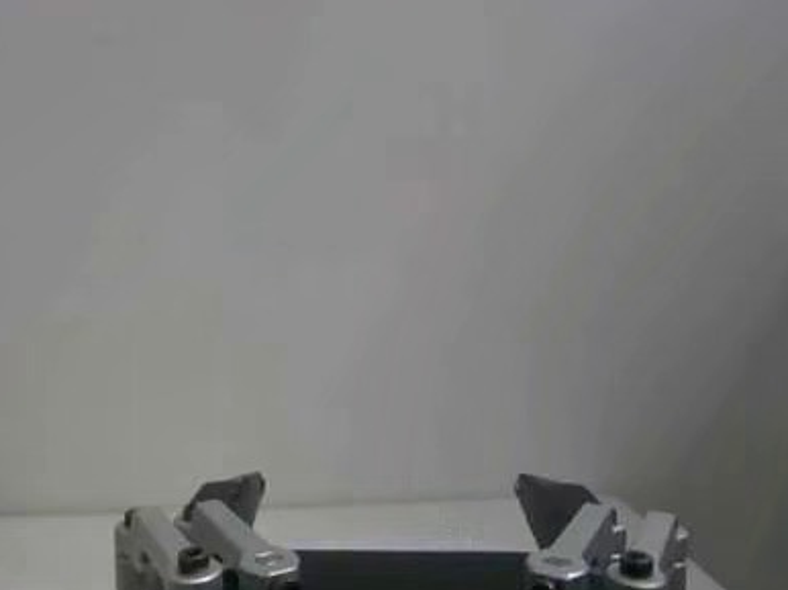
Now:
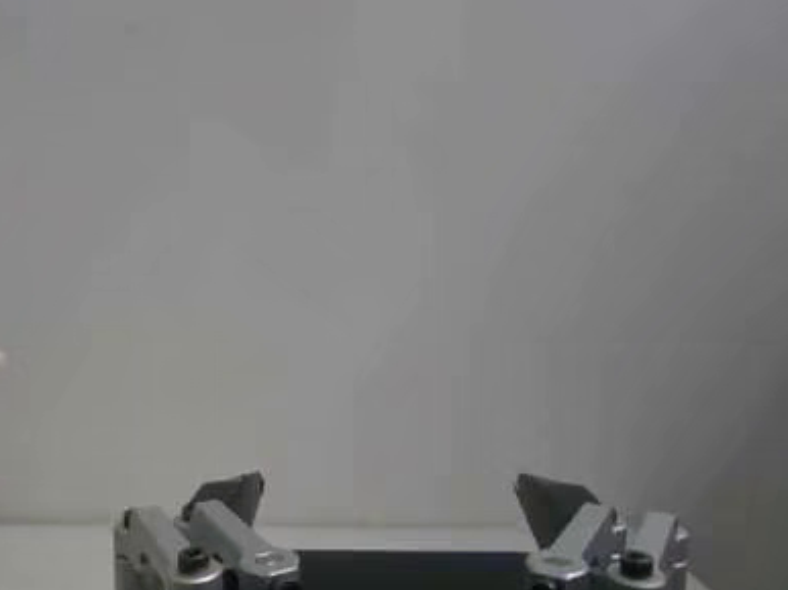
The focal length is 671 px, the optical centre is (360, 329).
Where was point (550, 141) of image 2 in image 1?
[516, 125]
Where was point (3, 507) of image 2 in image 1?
[9, 500]
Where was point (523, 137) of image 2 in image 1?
[490, 123]
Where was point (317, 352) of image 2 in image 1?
[300, 339]
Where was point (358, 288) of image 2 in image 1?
[336, 277]
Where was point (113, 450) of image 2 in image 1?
[110, 442]
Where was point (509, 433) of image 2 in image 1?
[489, 409]
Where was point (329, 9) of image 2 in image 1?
[295, 7]
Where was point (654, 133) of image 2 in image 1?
[617, 112]
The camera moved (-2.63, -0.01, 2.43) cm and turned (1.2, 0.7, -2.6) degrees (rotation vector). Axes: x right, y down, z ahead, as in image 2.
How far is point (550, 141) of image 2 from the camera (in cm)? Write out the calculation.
In image 1: (516, 125)
Lens distortion: small
Corrected for the turn = (516, 125) rotated by (-1.2, -0.7, 2.6) degrees = (515, 148)
Parallax in x = 515 - 550 = -35 px
Pixels from centre = 515 - 360 = 155 px
Depth = (focal length · move right - pixels from centre · move ahead) / parallax = (671 · (-2.63) - 155 · 2.43) / (-35) = (-1764.73 - 376.65) / (-35) = -2141.38 / (-35) = 61.2 cm
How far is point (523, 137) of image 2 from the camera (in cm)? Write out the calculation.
In image 1: (490, 123)
Lens distortion: small
Corrected for the turn = (490, 123) rotated by (-1.2, -0.7, 2.6) degrees = (490, 145)
Parallax in x = 490 - 523 = -33 px
Pixels from centre = 490 - 360 = 130 px
Depth = (focal length · move right - pixels from centre · move ahead) / parallax = (671 · (-2.63) - 130 · 2.43) / (-33) = (-1764.73 - 315.9) / (-33) = -2080.63 / (-33) = 63.0 cm
